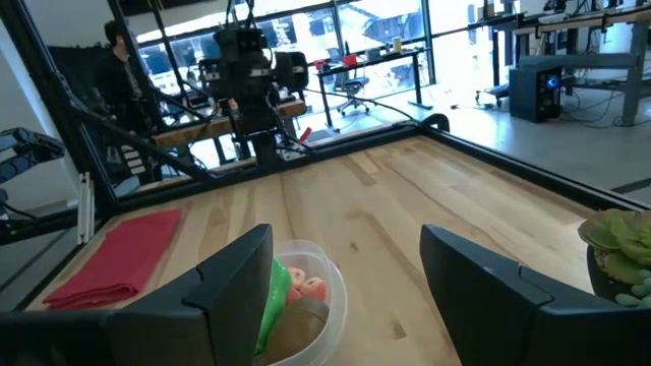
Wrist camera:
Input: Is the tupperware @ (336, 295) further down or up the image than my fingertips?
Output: down
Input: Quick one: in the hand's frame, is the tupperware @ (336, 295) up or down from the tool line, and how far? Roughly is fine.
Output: down by 14 cm
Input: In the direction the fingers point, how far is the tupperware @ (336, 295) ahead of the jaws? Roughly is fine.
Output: 14 cm
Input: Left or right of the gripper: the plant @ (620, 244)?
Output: right
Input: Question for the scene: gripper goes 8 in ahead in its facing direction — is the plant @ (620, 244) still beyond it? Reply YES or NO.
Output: NO
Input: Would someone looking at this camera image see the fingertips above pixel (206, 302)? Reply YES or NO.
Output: YES
